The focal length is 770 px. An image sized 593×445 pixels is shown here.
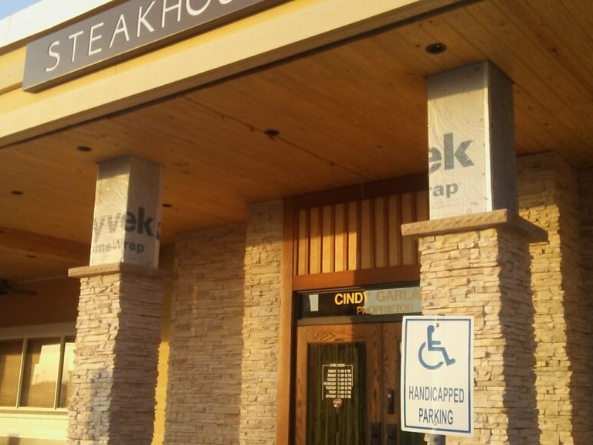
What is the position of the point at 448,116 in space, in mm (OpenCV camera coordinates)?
(1162, -813, 5894)

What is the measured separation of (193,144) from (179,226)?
154 inches

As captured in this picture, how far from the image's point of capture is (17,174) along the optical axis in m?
8.88

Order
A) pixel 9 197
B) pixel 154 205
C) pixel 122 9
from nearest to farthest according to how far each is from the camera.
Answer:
pixel 122 9
pixel 154 205
pixel 9 197

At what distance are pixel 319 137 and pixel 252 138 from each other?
0.66 metres

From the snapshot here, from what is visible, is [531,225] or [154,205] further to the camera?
[154,205]

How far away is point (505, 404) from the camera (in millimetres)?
5133

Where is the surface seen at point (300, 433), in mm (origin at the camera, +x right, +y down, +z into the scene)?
(49, 2419, 8813)

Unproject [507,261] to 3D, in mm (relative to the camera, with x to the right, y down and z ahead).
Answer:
(1490, 275, 5430)

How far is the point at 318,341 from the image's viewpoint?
889 cm

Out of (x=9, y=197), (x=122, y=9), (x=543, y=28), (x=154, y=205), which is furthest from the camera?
(x=9, y=197)

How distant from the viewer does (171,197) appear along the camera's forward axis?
9847mm

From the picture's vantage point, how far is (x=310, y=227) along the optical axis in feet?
30.6

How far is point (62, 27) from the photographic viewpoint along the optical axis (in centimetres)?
728

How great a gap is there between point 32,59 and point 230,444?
5.72m

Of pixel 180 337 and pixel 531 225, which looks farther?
pixel 180 337

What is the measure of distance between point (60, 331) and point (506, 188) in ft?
37.5

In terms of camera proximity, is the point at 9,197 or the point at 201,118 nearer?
the point at 201,118

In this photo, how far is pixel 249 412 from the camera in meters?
9.45

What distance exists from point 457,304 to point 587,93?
2167 mm

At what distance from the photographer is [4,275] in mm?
15880

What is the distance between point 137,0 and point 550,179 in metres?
4.22

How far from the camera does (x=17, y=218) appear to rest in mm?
11105
